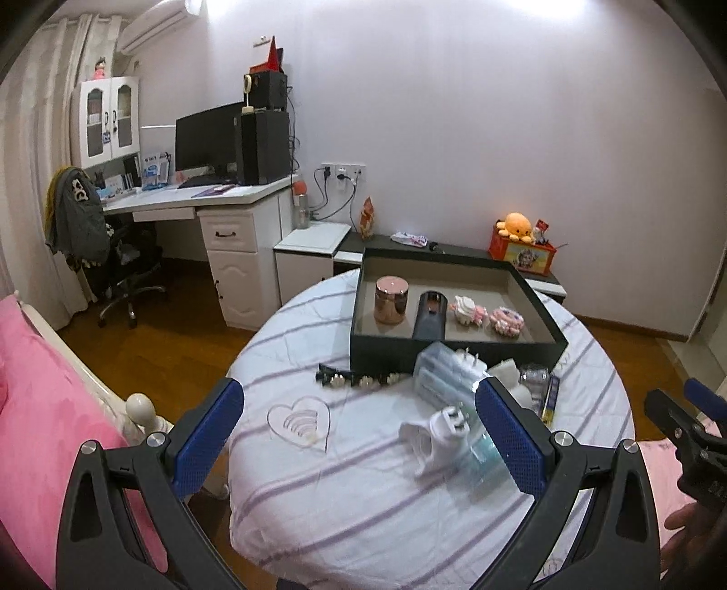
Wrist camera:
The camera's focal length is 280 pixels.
Which is the far one, pixel column 509, row 374 or pixel column 595, row 290?
pixel column 595, row 290

What's the 3D distance pixel column 205, row 203 to pixel column 595, row 290 (cm)?
around 236.8 cm

Say whether pixel column 172, row 215 is located less than 66 cm from the camera that shot this. Reply YES or NO.
NO

Please determine how far apart pixel column 186, row 464 and pixel column 542, row 395 are. In cm, please.
around 35.1 cm

What's the depth to pixel column 542, row 395 (cm)?
around 26.9 cm

Which is closer to where the photo was taken from, pixel column 205, row 203 or pixel column 161, row 303?
pixel column 205, row 203

